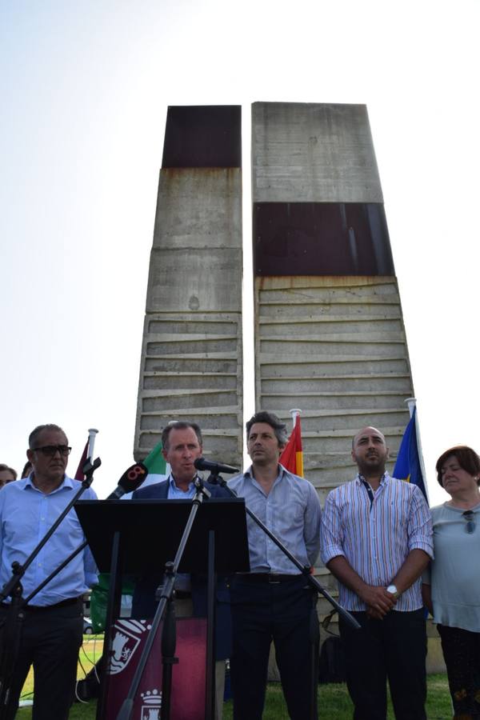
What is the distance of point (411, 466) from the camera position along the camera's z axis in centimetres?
591

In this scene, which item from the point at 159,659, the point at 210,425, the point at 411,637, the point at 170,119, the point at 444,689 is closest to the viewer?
the point at 159,659

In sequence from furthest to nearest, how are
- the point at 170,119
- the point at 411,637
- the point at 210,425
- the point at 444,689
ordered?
1. the point at 170,119
2. the point at 210,425
3. the point at 444,689
4. the point at 411,637

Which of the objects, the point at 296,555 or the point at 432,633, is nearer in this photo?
the point at 296,555

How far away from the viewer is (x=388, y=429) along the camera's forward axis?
7379mm

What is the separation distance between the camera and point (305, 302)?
8117 mm

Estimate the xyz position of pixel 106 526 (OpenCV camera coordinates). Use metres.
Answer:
(-0.57, 0.71, 2.42)

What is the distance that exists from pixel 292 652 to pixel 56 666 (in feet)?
3.84

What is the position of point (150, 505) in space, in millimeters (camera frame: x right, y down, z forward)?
(-358, 578, 2275)

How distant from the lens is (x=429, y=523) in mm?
3201

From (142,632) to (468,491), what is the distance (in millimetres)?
2021

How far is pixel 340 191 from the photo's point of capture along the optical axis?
9039mm

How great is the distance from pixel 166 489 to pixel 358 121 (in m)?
8.46

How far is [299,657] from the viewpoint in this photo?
2.85 metres

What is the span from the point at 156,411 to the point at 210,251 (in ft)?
8.38

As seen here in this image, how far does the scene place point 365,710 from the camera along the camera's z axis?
2.82 metres

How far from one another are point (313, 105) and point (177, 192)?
9.99 feet

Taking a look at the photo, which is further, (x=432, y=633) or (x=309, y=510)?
(x=432, y=633)

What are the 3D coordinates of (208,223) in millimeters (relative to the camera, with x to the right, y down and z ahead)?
(-476, -2055, 8609)

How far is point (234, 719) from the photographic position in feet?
9.30

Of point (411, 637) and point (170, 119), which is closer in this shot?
point (411, 637)

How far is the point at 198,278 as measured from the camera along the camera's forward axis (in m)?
8.17

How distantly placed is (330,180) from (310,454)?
4473mm
